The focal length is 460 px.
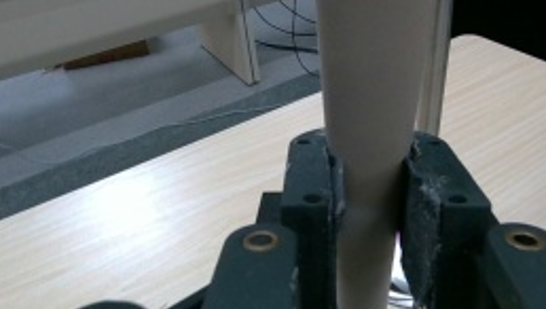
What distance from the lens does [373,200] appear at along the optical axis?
9.6 centimetres

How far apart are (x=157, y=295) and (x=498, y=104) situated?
1.525 feet

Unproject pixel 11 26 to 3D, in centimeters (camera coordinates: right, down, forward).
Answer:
(-78.8, -39.1, 147.8)

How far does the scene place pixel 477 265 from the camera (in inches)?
2.99

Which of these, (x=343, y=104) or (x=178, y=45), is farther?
(x=178, y=45)

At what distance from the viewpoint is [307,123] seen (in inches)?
23.50

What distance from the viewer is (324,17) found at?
73 millimetres

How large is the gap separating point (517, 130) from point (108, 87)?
1901mm

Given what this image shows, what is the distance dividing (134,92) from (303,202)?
6.845ft

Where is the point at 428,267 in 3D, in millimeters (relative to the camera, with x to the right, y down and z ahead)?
(28, 20, 81)

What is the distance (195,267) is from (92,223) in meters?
0.14

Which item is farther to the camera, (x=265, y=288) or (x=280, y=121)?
(x=280, y=121)

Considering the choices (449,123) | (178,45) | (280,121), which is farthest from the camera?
(178,45)

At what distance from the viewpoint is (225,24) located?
197.2 cm

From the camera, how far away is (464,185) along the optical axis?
80mm

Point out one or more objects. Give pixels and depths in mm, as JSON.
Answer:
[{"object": "pale handle", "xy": [377, 73], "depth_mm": 76}]

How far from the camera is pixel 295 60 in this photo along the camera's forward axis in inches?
84.11

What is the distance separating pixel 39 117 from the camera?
1966 millimetres
